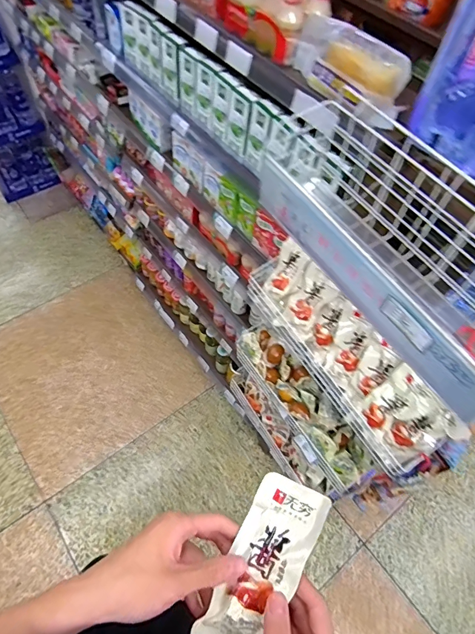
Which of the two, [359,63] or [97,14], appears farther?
[97,14]

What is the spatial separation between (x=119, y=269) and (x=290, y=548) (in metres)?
1.770

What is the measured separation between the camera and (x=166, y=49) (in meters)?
0.860

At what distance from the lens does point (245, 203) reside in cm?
90.4

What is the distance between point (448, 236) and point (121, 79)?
3.356 ft

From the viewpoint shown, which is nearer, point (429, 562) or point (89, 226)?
point (429, 562)

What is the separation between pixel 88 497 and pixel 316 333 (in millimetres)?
1201

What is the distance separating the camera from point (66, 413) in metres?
1.609

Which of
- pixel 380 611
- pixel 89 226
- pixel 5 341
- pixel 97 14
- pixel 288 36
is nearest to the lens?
pixel 288 36

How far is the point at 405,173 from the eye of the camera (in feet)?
1.526

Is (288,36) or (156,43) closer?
(288,36)

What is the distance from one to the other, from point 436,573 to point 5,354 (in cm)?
187.1

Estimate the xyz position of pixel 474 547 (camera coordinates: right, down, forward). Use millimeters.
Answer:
(862, 836, 1462)

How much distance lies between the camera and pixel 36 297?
1.866m

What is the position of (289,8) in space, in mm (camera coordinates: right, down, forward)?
(81, -474, 619)

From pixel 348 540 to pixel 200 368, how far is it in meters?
0.862

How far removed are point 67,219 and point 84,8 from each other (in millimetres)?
1179

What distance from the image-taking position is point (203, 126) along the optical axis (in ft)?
2.877

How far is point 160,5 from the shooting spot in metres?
0.825

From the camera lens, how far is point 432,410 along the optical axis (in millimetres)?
574

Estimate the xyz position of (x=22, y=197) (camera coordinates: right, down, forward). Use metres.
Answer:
(-1.163, -0.645, 2.178)

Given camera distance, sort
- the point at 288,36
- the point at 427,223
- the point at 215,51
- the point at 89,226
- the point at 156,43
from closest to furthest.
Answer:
1. the point at 427,223
2. the point at 288,36
3. the point at 215,51
4. the point at 156,43
5. the point at 89,226

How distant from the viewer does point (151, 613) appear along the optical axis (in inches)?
12.99
